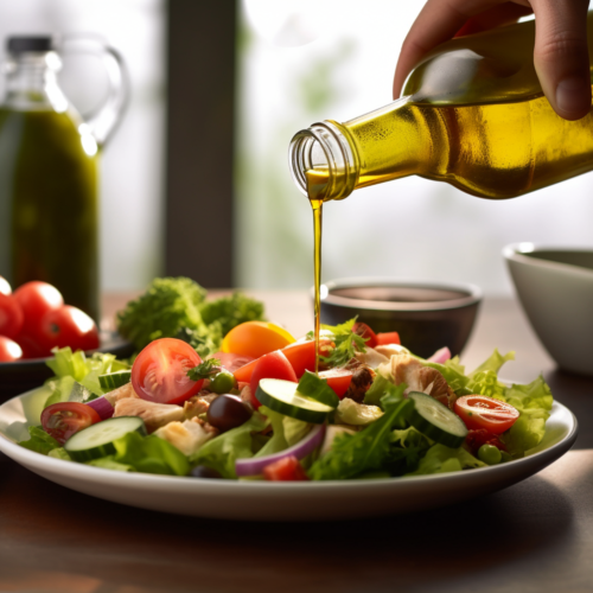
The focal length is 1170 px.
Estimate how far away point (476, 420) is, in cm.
54.5
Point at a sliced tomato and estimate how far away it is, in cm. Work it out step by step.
Position in the image: (165, 371)
Opposite edges: (134, 390), (197, 352)
Apparent span = √((197 − 134)² + (390 − 352)²) = 74 px
True span ≈ 3.5 cm
Depth = focal length × true span / apparent span = 1170 × 3.5 / 74 = 55.3 cm
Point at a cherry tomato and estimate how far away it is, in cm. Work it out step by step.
Position in the image: (256, 339)
Opposite edges: (223, 342), (291, 336)
Apparent span = √((291 − 223)² + (342 − 336)²) = 68 px
True span ≈ 3.7 cm
Depth = focal length × true span / apparent span = 1170 × 3.7 / 68 = 63.7 cm
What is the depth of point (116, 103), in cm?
88.7
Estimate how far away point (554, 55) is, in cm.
53.5
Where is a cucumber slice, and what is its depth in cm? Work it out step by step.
Position in the image: (102, 438)
Opposite edges: (68, 452), (142, 420)
Apparent span = √((142 − 68)² + (452 − 420)²) = 81 px
True span ≈ 3.5 cm
Depth = focal length × true span / apparent span = 1170 × 3.5 / 81 = 50.6 cm
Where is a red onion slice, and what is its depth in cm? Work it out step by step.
Position in the image: (288, 452)
Opposite edges: (236, 472), (324, 435)
Apparent span = √((324 − 236)² + (472 − 435)²) = 95 px
True span ≈ 4.1 cm
Depth = focal length × true span / apparent span = 1170 × 4.1 / 95 = 50.5 cm
